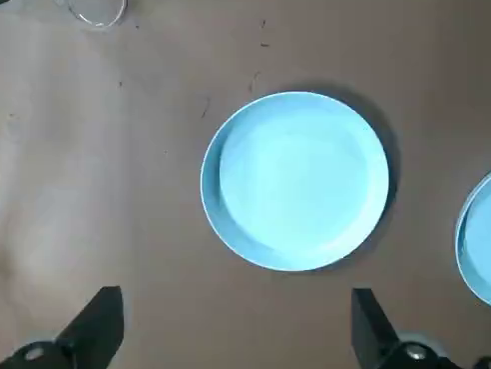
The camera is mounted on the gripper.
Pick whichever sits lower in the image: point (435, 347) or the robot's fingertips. point (435, 347)
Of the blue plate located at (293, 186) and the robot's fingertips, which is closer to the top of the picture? the blue plate located at (293, 186)
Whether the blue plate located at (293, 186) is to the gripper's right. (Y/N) Y
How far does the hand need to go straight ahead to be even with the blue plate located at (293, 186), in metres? 0.245
